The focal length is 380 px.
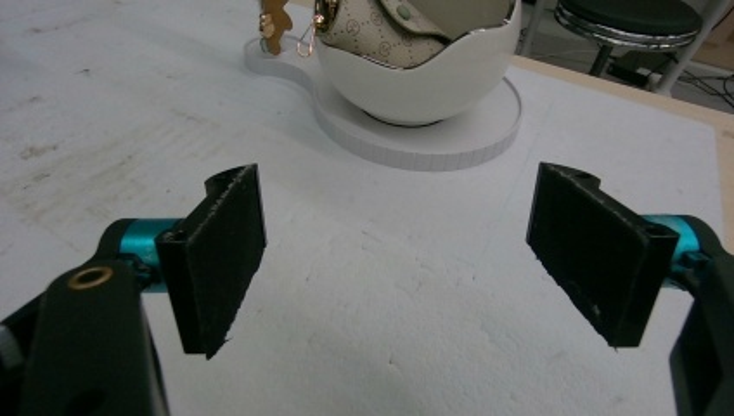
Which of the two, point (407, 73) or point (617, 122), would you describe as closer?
point (407, 73)

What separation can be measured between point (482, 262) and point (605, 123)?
0.196 metres

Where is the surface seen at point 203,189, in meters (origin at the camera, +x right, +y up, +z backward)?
(-0.102, 0.011, -0.235)

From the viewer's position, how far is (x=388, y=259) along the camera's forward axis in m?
0.205

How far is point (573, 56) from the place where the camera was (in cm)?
189.9

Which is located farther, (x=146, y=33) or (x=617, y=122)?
(x=146, y=33)

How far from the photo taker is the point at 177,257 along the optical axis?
70 millimetres

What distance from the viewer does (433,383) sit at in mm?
161

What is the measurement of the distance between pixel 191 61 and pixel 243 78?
64mm

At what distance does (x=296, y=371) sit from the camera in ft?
0.530

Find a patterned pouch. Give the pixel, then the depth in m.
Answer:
(393,35), 0.238 m

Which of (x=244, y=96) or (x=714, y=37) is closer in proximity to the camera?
(x=244, y=96)

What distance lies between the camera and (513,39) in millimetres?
220

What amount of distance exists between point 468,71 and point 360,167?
9.0 centimetres

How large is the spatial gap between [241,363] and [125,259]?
10.2 cm

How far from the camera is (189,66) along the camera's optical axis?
1.130ft

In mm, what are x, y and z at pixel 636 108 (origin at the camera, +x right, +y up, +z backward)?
(239, 88, -330)

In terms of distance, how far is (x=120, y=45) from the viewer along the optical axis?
369 millimetres
